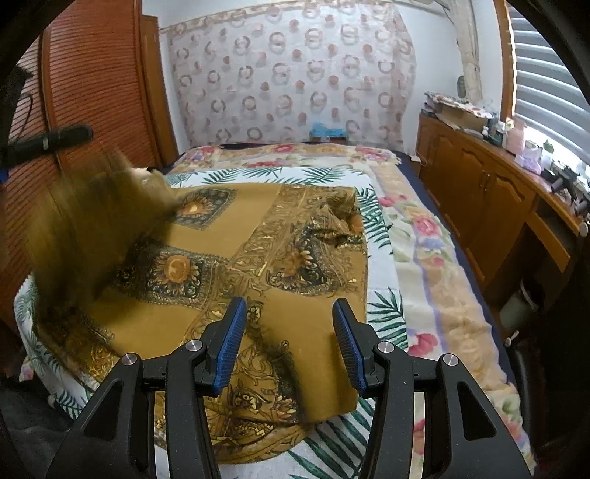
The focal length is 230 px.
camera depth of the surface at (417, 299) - 464mm
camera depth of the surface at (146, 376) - 59mm
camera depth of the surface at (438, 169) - 1452mm
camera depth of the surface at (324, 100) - 1715mm
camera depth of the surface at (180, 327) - 165mm
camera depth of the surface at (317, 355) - 118mm
